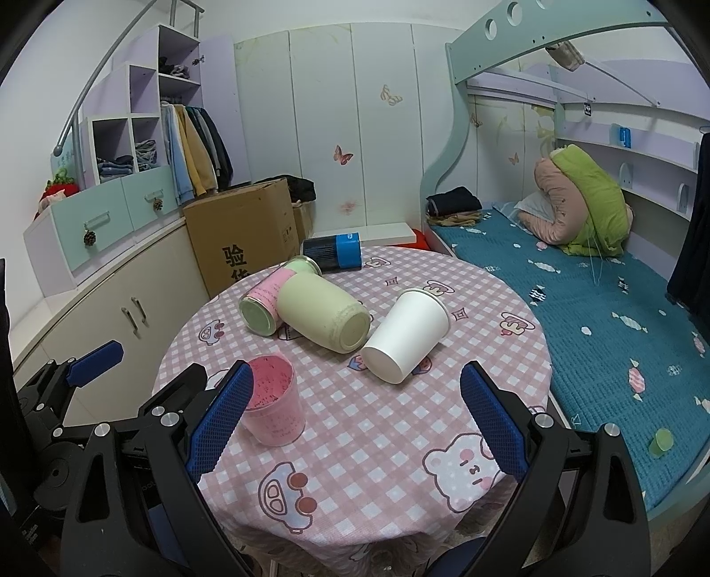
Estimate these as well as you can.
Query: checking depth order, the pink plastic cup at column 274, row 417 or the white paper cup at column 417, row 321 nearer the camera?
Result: pink plastic cup
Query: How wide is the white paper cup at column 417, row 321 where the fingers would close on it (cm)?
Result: 5.8
